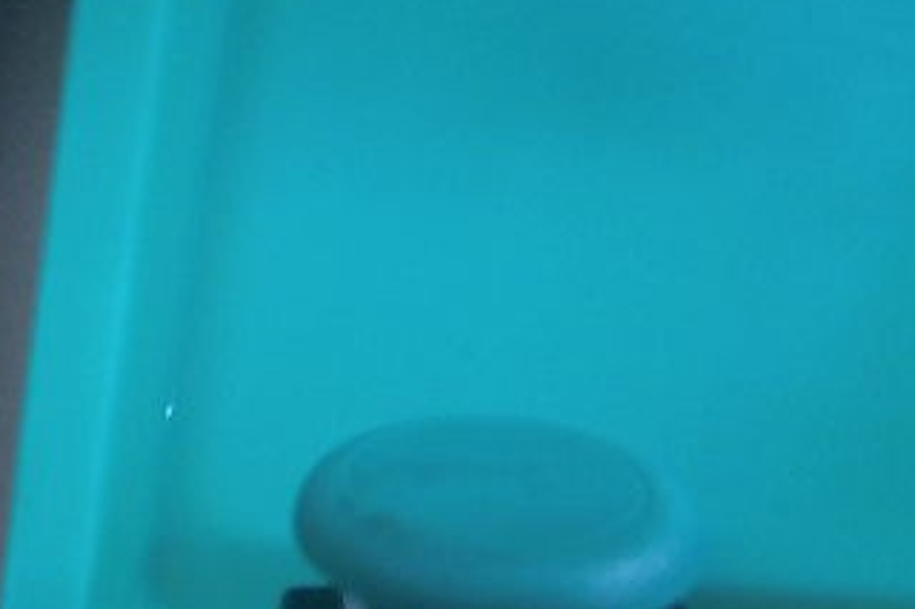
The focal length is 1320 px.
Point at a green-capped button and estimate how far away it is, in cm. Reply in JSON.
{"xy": [481, 533], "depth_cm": 13.7}
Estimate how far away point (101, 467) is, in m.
0.212
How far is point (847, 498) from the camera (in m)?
0.242
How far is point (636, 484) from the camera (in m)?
0.145
